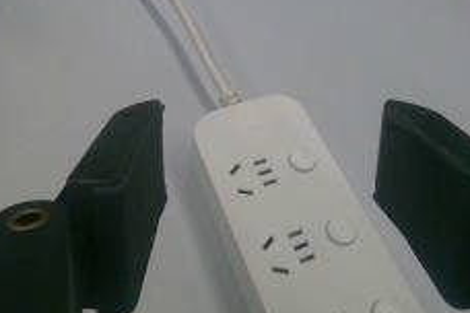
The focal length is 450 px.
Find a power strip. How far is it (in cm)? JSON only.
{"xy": [330, 299], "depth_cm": 20.0}
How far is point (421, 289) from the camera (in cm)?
23.9
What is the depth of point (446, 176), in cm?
7.8
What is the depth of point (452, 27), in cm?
36.7
